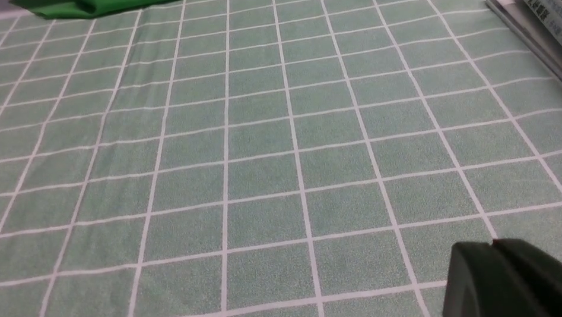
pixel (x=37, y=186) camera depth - 0.353 m
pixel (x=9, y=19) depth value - 0.581 m
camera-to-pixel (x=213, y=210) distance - 0.313 m
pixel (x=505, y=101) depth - 0.348 m
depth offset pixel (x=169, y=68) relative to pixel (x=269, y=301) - 0.196 m
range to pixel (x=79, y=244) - 0.308 m
